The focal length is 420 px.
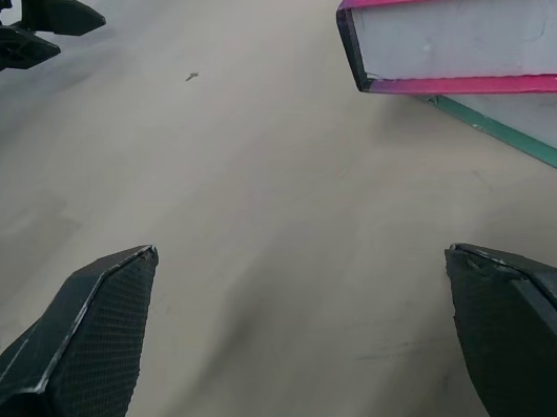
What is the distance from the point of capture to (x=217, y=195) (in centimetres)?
15.9

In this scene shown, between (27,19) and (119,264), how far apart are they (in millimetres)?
321

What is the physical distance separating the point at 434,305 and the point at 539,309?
0.129 ft

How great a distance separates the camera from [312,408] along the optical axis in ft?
0.33

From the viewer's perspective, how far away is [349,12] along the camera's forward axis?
132mm

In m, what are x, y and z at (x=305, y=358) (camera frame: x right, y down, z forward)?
(0.007, 0.039, 0.108)

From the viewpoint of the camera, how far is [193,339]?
0.398 feet

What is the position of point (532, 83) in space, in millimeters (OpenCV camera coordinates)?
(66, -33, 110)

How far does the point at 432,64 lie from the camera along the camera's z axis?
0.416ft

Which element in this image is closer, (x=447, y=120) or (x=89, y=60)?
(x=447, y=120)

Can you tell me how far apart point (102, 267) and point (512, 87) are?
0.11 metres

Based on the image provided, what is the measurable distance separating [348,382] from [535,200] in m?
0.07

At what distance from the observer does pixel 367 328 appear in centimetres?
10.8

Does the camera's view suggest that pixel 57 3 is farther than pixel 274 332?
Yes

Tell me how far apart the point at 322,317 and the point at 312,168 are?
5.8cm

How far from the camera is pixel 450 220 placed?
4.77 inches

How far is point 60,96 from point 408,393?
286mm

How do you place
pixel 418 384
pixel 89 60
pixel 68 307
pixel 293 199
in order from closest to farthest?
pixel 68 307 < pixel 418 384 < pixel 293 199 < pixel 89 60

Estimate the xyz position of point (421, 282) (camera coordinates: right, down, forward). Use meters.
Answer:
(0.038, 0.020, 0.111)

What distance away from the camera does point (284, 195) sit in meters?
0.15

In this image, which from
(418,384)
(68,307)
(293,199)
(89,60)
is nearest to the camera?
(68,307)

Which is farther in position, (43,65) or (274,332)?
(43,65)

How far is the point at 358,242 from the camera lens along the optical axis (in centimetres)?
12.6
